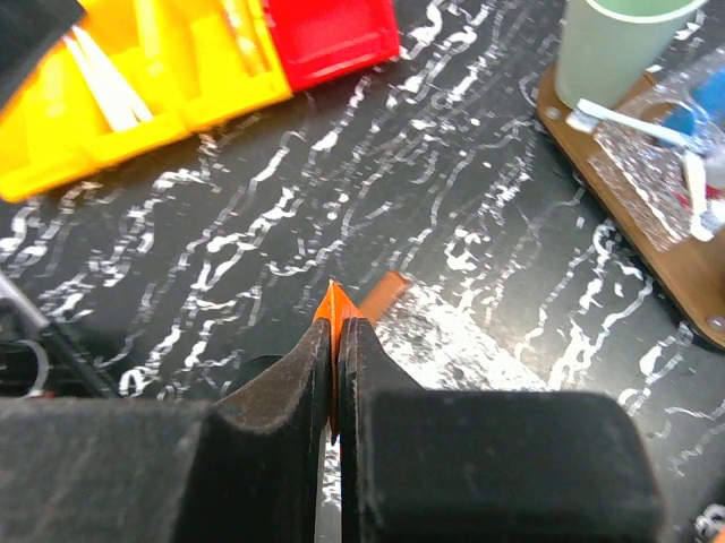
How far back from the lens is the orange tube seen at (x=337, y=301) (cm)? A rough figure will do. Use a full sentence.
The camera sees the orange tube seen at (x=337, y=301) at a depth of 15 centimetres.
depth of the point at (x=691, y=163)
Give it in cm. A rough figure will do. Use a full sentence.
Measured from the camera, the point at (x=691, y=163) is 30 centimetres away.
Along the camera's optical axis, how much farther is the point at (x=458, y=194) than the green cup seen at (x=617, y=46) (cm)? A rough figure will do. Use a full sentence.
Along the optical axis, the point at (x=458, y=194) lies beyond the green cup seen at (x=617, y=46) by 13 centimetres.
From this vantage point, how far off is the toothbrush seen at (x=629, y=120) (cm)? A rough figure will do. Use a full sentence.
The toothbrush seen at (x=629, y=120) has a depth from the camera of 29 centimetres.
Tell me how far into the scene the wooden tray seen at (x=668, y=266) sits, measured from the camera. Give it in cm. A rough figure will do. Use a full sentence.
From the viewpoint of this photo, the wooden tray seen at (x=668, y=266) is 36 centimetres away.
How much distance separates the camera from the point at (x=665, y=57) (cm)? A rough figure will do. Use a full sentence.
The estimated depth of the point at (x=665, y=57) from the camera is 42 centimetres.
